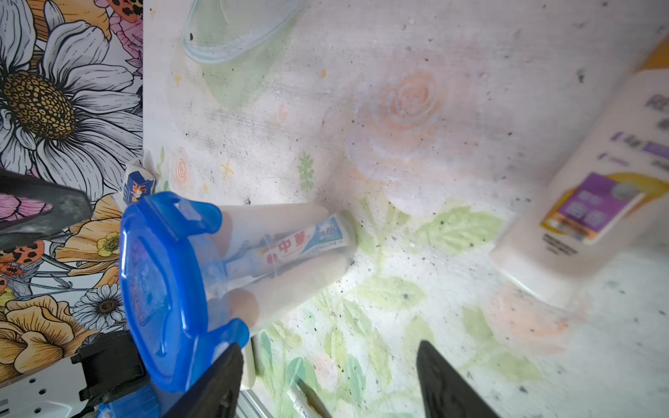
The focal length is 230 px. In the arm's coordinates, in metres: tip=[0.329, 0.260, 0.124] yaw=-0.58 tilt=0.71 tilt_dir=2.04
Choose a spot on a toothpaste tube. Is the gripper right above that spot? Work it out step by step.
Toothpaste tube: at (304, 239)
Going straight down, the gripper lands at: (414, 272)
Offset right in the image ≈ -0.066 m
Offset up in the image ≈ 0.025 m
Image right, in the arm's axes = (cos(yaw), sin(yaw)) = (cos(-0.58), sin(-0.58)) = (0.836, -0.548)
Image up, in the arm's axes = (-sin(yaw), cos(yaw)) = (0.548, 0.836)
Move = offset right × image right + offset up × image up = -0.066 × (0.836, -0.548) + 0.025 × (0.548, 0.836) = (-0.041, 0.057) m
New position = tip + move = (0.329, 0.260) + (-0.041, 0.057) = (0.288, 0.317) m
Length of the move = √((-0.041)² + 0.057²) = 0.070 m
Lined up (within 0.02 m)? 0.070 ≥ 0.02, so no
